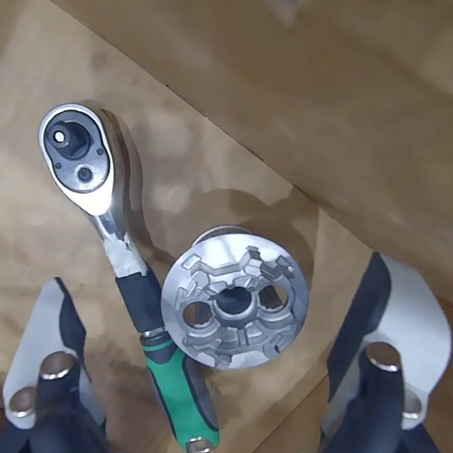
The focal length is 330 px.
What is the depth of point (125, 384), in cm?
20.5
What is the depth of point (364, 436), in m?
0.068
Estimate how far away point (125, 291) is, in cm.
15.8
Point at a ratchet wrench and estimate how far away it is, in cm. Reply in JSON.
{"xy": [78, 141], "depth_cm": 13.7}
